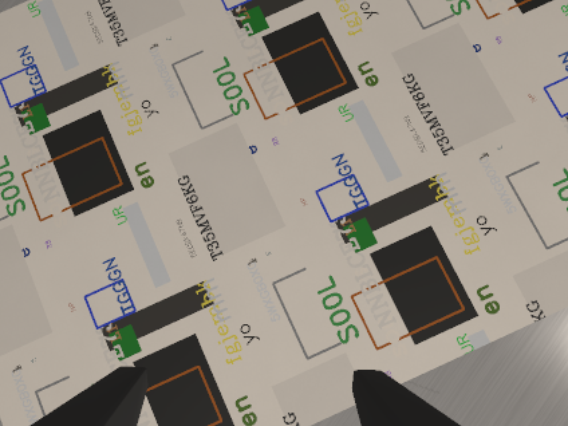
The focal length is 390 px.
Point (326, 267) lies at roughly 15 cm from the camera.
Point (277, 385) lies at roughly 14 cm from the camera.
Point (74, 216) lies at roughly 15 cm from the camera.
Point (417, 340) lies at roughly 15 cm from the camera.
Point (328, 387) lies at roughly 14 cm from the camera.
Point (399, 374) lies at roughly 15 cm from the camera.
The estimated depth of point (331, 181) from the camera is 16 cm.
